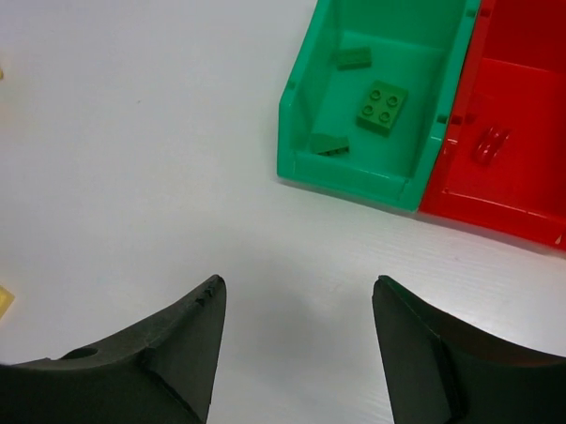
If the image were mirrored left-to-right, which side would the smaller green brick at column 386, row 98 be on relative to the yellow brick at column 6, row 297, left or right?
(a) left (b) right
(a) left

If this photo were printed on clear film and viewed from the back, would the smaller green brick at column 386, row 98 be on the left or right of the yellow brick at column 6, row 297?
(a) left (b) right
(a) left

